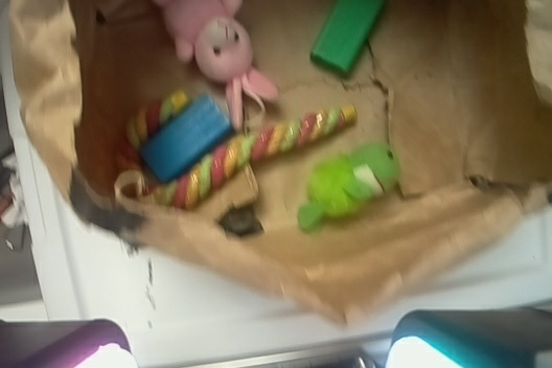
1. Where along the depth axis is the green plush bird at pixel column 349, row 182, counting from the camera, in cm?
20.8 centimeters.
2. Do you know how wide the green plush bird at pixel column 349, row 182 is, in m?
0.036 meters.
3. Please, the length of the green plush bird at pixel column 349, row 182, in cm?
6.1 centimeters.
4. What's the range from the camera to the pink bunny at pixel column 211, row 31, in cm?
19.8 centimeters.
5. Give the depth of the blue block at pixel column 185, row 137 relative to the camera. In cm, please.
22.4 centimeters.
